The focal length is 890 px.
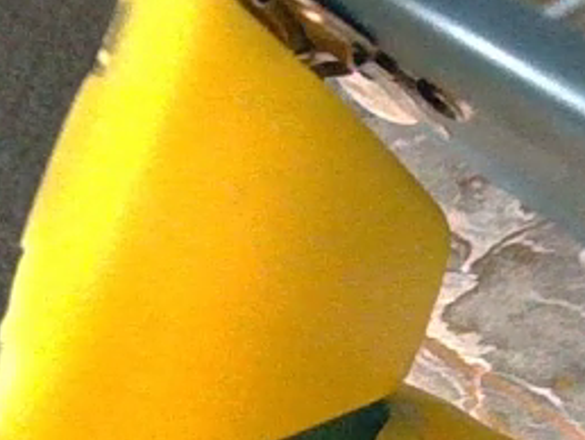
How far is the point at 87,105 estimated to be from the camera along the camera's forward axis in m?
0.049

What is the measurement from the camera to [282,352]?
0.209 ft

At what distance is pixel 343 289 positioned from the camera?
67mm

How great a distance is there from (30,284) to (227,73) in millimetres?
17

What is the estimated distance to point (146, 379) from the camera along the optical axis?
55 mm

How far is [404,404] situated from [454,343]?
0.066 m

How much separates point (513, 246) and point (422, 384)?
0.089 feet

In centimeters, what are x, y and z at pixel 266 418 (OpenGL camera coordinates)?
(-0.2, -1.4, -6.4)

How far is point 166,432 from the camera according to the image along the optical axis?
2.26 inches

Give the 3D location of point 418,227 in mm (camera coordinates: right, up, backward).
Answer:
(10, 0, -72)

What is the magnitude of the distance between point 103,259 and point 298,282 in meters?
0.016

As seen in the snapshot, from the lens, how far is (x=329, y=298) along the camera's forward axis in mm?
66

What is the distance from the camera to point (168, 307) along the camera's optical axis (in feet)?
0.179

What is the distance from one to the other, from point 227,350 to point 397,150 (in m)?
0.097

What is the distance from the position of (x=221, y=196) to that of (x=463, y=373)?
0.339 feet

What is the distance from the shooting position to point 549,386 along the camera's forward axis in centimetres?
14.7

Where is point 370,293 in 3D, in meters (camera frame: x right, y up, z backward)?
(0.006, -0.005, -0.070)

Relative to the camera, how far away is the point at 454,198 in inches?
5.89
